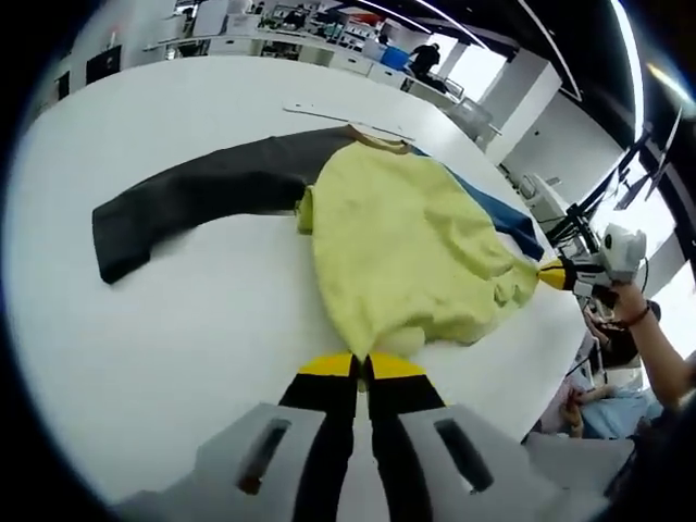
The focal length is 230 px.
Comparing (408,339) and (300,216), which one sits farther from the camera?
(300,216)

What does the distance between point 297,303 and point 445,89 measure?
306.3 centimetres

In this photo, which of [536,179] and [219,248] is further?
[536,179]

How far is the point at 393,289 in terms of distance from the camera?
0.16 meters

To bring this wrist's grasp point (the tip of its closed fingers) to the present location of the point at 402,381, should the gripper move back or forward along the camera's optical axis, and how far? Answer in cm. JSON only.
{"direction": "back", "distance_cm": 4.2}

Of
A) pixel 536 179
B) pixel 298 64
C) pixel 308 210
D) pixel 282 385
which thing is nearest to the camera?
pixel 282 385

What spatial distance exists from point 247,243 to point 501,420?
31.9 cm

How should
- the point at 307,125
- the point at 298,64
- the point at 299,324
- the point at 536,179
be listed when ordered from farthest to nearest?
the point at 536,179 > the point at 298,64 > the point at 307,125 > the point at 299,324

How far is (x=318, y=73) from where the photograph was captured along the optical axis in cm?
57.6

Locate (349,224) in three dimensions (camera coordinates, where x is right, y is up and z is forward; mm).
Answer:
(-7, 26, 192)

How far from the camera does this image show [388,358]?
0.338 feet

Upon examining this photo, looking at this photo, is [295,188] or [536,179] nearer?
[295,188]

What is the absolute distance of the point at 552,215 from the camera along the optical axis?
63.20 inches

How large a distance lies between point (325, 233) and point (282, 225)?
0.179 feet

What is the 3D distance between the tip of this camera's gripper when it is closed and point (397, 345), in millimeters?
36

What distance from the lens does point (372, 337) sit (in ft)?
0.41

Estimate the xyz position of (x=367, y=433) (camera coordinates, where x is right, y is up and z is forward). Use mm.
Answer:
(6, -129, 130)

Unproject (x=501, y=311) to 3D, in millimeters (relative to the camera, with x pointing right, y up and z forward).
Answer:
(187, -72, 251)

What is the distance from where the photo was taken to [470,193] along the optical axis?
41.4cm

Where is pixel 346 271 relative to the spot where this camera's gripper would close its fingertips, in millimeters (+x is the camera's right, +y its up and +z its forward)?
(-6, 40, 33)

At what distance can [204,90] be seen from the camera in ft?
0.99

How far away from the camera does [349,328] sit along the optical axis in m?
0.13

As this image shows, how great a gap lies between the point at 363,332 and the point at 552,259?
2.144 feet

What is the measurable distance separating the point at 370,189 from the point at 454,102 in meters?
2.97

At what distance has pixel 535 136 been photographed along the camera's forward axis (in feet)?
10.72

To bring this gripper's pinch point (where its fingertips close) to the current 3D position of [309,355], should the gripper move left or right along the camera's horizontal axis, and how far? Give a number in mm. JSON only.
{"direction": "left", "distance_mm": 33}

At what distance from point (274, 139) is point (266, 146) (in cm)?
2.2
